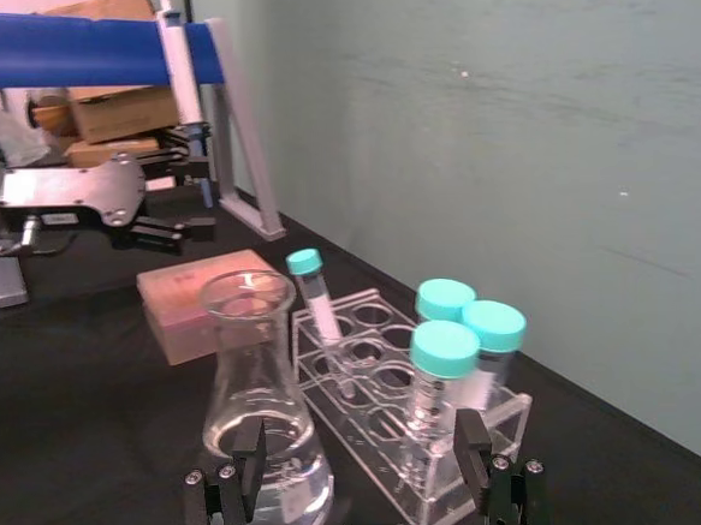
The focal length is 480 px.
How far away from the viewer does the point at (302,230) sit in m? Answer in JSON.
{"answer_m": 0.687}

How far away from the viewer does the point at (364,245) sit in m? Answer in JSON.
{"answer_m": 1.227}

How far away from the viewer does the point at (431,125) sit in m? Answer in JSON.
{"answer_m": 0.940}

